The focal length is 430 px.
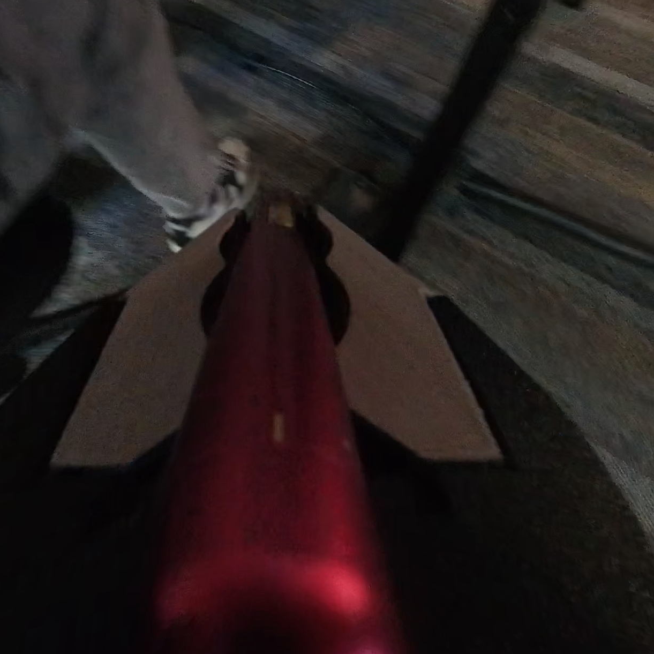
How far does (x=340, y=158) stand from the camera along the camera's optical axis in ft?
3.07

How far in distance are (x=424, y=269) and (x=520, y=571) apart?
837mm

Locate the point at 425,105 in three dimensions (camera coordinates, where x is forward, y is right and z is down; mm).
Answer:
(1032, 245, -556)

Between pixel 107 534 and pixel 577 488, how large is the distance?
0.06 metres

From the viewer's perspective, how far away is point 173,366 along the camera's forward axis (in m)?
0.08

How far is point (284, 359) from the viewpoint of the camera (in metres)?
0.07

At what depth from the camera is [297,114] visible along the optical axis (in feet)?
3.17

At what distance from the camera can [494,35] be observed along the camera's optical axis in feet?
1.42

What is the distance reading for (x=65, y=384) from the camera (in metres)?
0.07

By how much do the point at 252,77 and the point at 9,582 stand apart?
115.6 cm

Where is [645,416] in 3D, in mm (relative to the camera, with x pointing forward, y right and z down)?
(825, 529, 138)

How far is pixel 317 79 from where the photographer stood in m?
1.02

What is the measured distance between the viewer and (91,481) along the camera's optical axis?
62mm

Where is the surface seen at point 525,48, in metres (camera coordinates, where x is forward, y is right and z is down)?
(1.169, 0.558, -0.790)

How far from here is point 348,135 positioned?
964 millimetres

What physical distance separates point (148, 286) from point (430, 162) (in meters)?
0.59

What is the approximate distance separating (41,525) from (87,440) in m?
0.01
